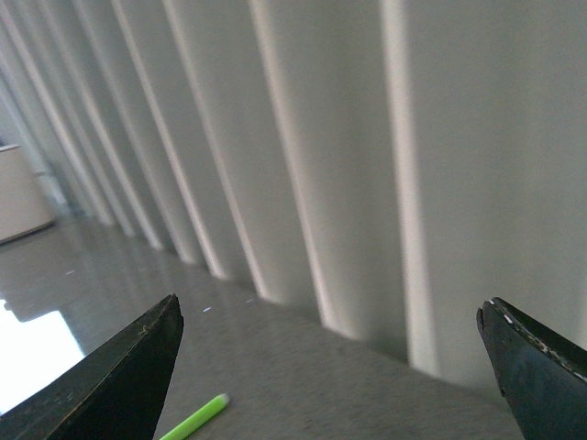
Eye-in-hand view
Give the straight-line distance between the green marker seen at (194, 423) and the tool tip.
1. 10.8 inches
2. 7.3 inches
3. 15.9 inches
Answer: 3
